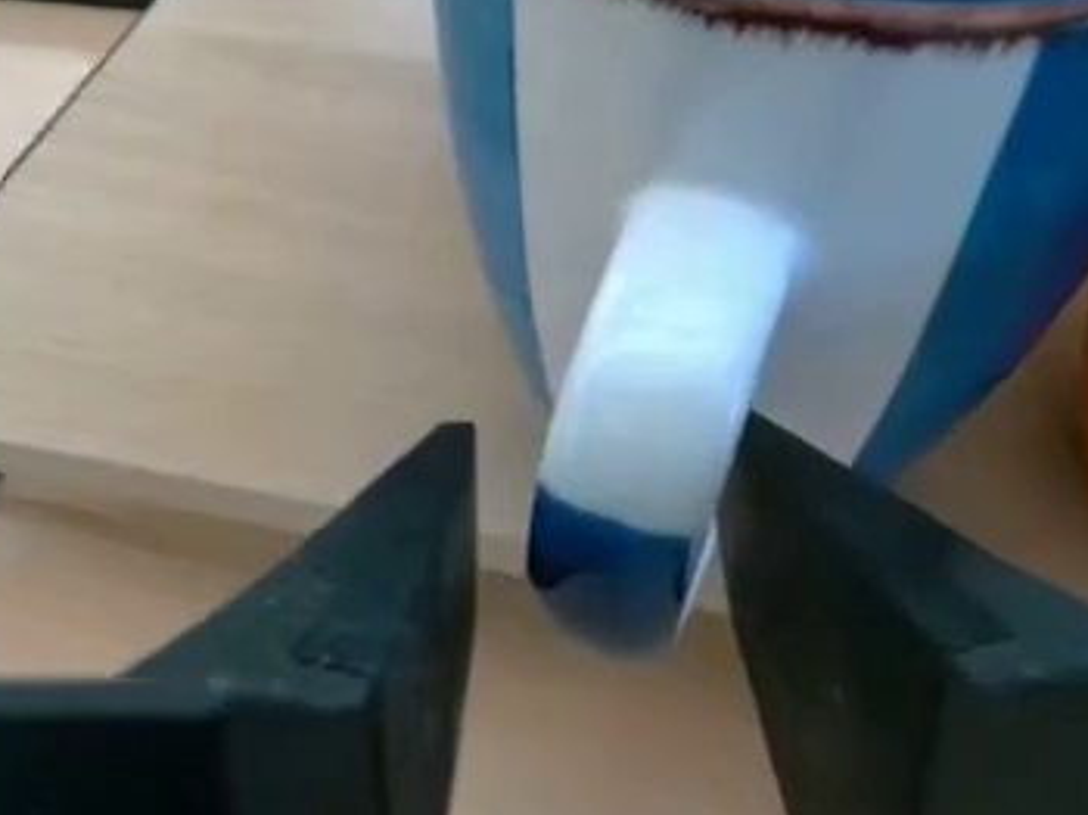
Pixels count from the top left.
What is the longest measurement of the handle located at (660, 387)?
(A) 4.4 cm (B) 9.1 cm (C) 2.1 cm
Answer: A
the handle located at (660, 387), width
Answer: 1.6 cm
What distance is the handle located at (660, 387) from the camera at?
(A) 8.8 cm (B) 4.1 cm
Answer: A
